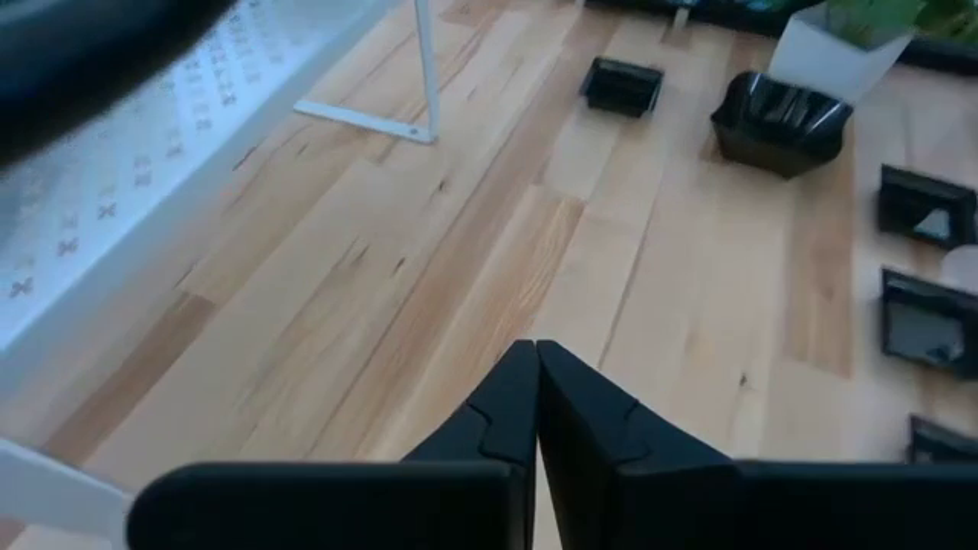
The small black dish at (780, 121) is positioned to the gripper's right.
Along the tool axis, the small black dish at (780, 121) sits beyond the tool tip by 0.307 meters.
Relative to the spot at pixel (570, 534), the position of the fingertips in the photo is higher.
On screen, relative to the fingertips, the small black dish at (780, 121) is higher.
